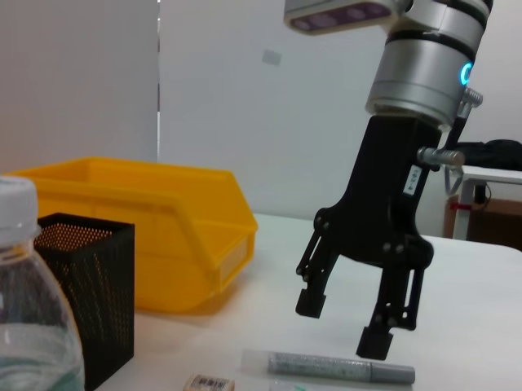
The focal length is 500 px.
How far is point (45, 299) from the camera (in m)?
0.18
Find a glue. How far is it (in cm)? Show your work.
Location: (326, 367)
Endpoints: (242, 360), (414, 376)
Size in pixels = √((414 - 242)² + (376 - 360)²) = 173 px
Real size ≈ 12.9 cm
Distance from the camera = focal length · real size / size in pixels = 500 · 12.9 / 173 = 37.3 cm
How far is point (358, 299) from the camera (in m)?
0.52
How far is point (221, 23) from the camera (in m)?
0.81
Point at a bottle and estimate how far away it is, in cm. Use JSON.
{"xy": [33, 309], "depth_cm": 17.7}
